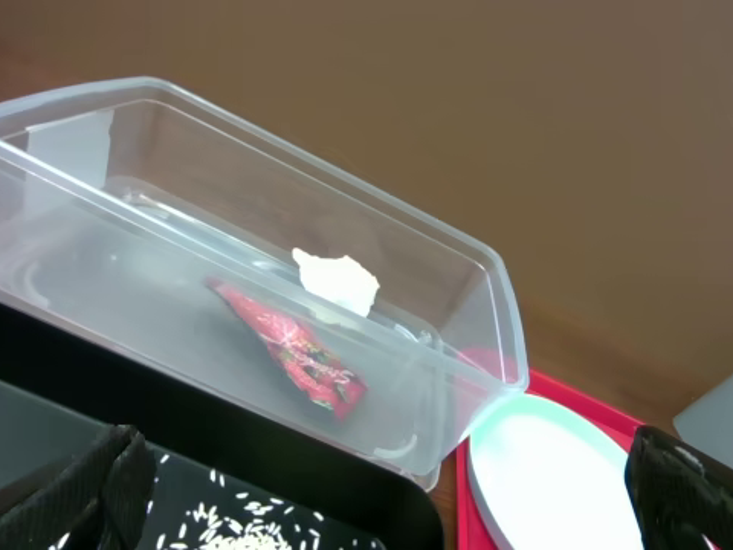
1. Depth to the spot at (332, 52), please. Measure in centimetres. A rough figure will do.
54
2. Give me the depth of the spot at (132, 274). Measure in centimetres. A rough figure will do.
27
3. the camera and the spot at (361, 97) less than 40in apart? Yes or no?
yes
